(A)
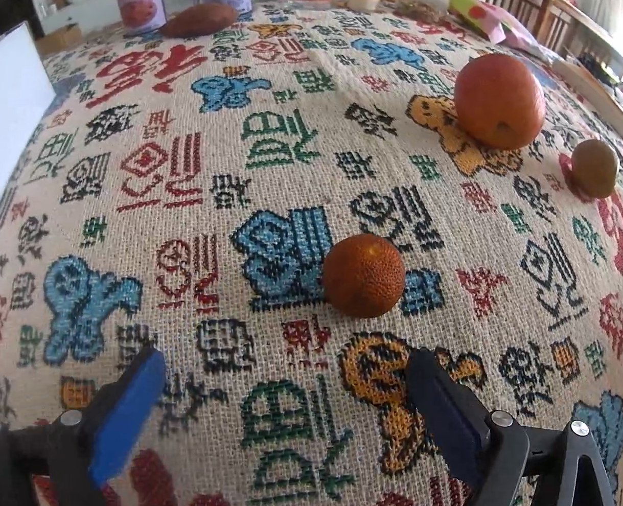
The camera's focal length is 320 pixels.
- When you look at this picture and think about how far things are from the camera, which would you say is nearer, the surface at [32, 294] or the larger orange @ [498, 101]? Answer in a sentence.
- Looking at the surface at [32, 294] and the larger orange @ [498, 101], the camera sits closer to the surface at [32, 294].
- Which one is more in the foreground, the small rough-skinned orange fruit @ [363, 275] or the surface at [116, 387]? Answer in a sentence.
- In the comparison between the small rough-skinned orange fruit @ [363, 275] and the surface at [116, 387], the closer to the camera is the surface at [116, 387].
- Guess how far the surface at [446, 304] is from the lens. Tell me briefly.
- The surface at [446, 304] sits 12.7 centimetres from the camera.
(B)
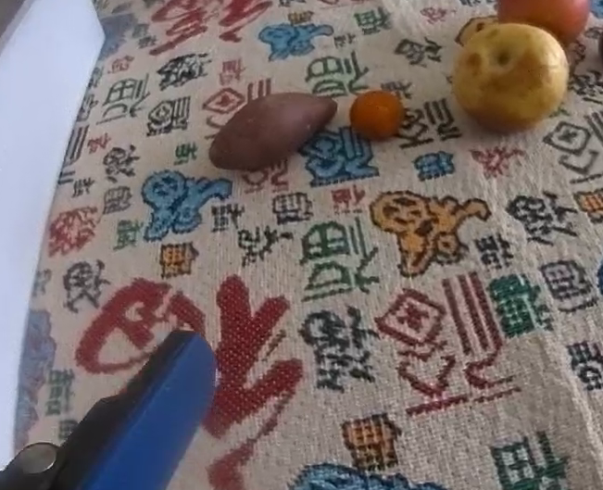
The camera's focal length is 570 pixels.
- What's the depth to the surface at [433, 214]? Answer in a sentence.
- From the lens, the surface at [433, 214] is about 29.1 centimetres away.
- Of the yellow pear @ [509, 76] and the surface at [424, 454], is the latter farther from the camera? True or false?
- false
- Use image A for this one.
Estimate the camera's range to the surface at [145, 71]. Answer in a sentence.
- The picture puts the surface at [145, 71] at a depth of 22.8 centimetres.
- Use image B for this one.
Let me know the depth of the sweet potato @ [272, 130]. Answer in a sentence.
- Looking through the camera, the sweet potato @ [272, 130] is about 32.3 centimetres away.
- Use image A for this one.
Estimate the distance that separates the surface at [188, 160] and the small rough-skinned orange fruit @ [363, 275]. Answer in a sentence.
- In the real scene, the surface at [188, 160] and the small rough-skinned orange fruit @ [363, 275] are separated by 12.0 centimetres, point to point.
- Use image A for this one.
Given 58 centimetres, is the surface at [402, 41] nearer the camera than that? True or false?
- true
